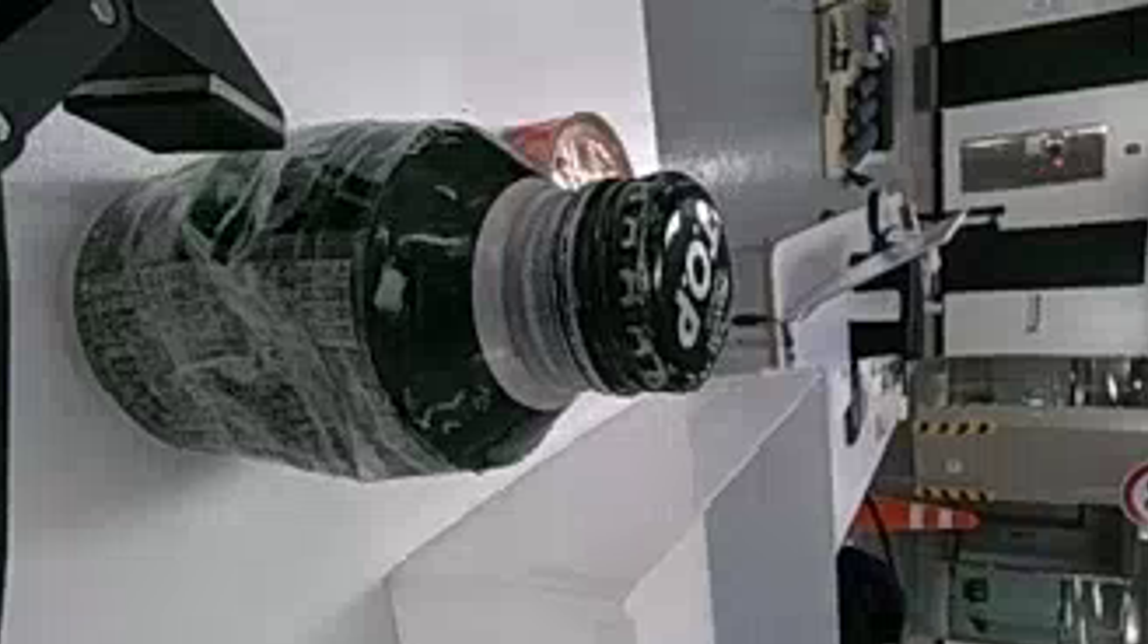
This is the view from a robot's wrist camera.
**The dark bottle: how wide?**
Approx. 64 mm.

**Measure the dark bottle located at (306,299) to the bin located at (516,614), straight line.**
Approx. 122 mm.

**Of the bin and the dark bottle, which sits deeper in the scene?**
The bin.

